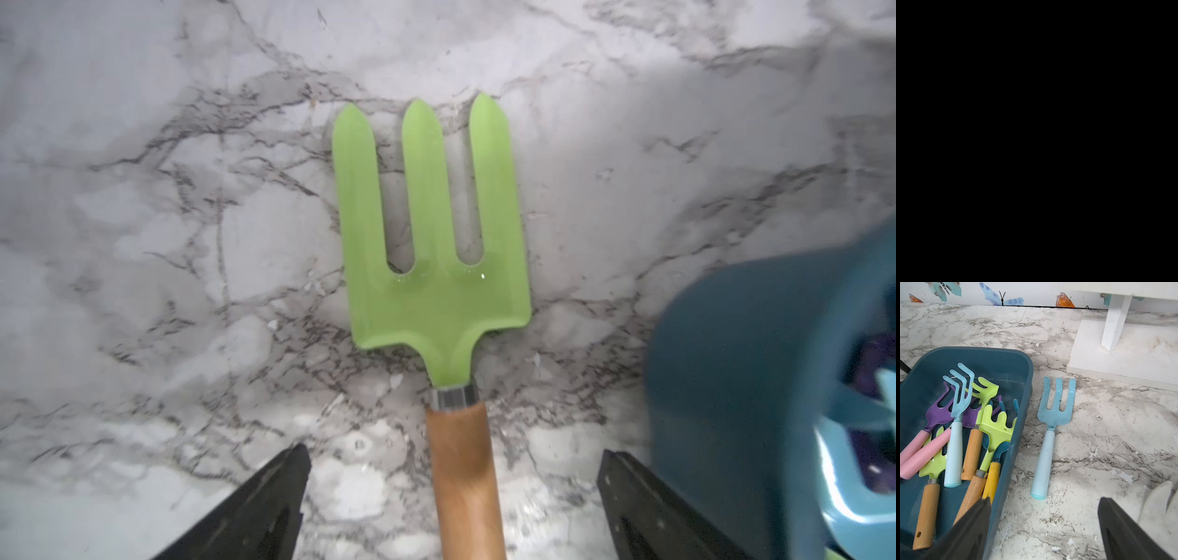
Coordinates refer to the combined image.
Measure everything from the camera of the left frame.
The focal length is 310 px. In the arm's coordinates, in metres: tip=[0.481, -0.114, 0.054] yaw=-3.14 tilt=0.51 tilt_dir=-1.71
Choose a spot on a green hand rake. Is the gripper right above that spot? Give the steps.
Green hand rake: pixel (427, 300)
Spot straight below the gripper: (449, 446)
Gap right in the picture ≈ -0.008 m
Gap up in the picture ≈ 0.045 m
Picture right, in the arm's axes = (cos(yaw), sin(yaw)) = (cos(-3.14), sin(-3.14)) = (-1.000, -0.002)
Picture up, in the arm's axes = (-sin(yaw), cos(yaw)) = (0.002, -1.000)
Move = gap right * picture right + gap up * picture up = -0.008 * (-1.000, -0.002) + 0.045 * (0.002, -1.000) = (0.008, -0.045) m
Target = tip + move = (0.481, -0.114) + (0.008, -0.045) = (0.489, -0.159) m
Distance to move = sqrt(0.008^2 + (-0.045)^2) = 0.046 m
Lined up (within 0.02 m)? 0.046 >= 0.02, so no
